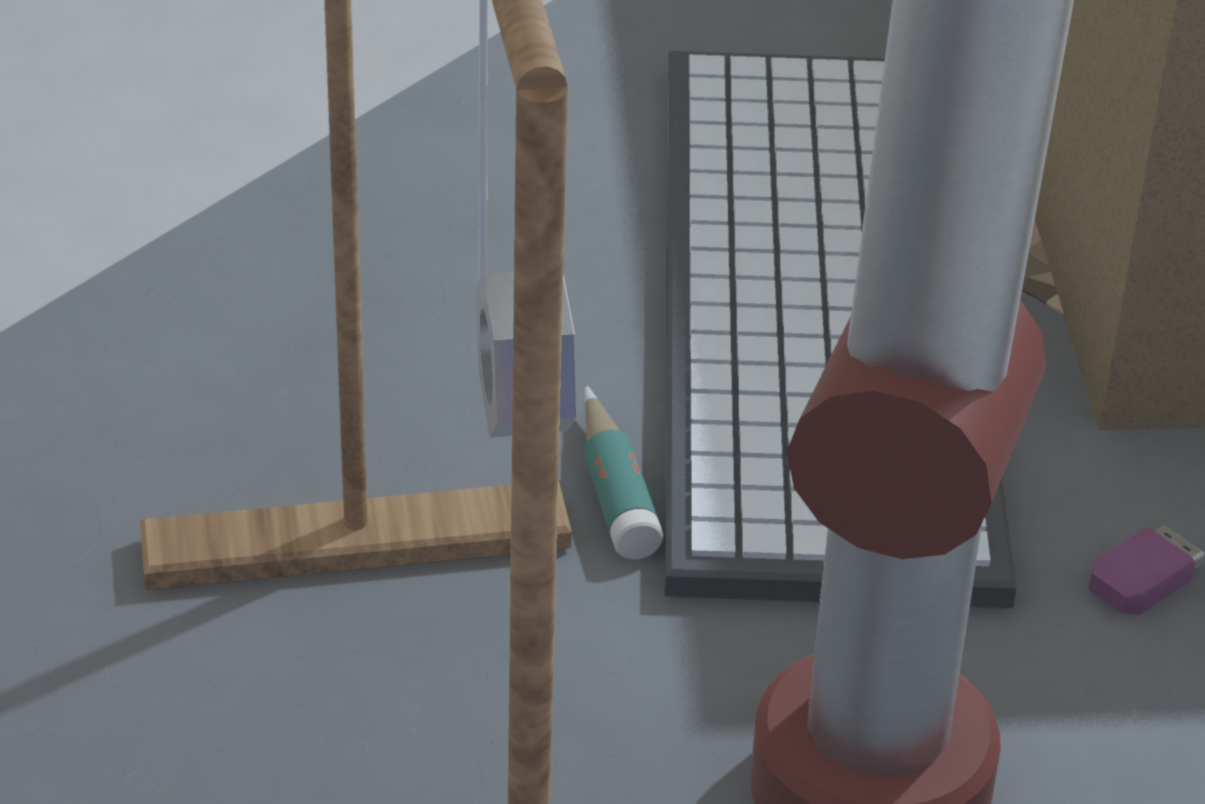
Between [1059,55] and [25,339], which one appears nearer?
[1059,55]

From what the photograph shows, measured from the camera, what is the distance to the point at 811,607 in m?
1.080

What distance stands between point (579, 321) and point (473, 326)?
44mm

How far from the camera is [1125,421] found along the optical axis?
3.813 feet

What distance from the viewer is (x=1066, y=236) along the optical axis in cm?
121.4

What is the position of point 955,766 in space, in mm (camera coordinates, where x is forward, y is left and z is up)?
(971, -119, -122)

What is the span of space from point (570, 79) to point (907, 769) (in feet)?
1.592

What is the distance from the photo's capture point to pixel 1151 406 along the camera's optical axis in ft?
3.799

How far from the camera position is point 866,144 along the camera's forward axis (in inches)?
50.64

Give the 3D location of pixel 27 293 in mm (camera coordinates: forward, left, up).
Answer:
(2194, 435, 82)

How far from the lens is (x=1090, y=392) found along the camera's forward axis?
117.7 centimetres

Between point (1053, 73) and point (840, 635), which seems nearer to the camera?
point (1053, 73)

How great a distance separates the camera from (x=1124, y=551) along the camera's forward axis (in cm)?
109.0

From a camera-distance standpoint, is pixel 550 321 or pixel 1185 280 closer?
pixel 550 321

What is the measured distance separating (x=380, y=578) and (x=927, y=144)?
0.355 meters

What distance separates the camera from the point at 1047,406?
1175mm

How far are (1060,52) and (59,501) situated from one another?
47.7 cm

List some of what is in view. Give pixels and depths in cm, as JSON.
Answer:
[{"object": "plug", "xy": [1144, 570], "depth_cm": 108.2}]
